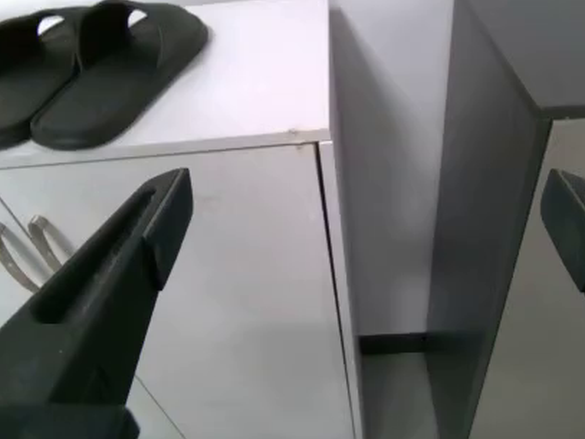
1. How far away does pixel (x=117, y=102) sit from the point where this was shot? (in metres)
It's 0.412 metres away.
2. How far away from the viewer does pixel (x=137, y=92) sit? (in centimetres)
Its depth is about 42.1 centimetres.
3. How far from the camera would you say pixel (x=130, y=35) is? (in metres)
Pixel (x=130, y=35) sits about 0.479 metres away.
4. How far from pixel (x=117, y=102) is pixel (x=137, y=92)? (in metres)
I'd say 0.020 metres.
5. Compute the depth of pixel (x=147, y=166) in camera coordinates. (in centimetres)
Approximately 40.2 centimetres.
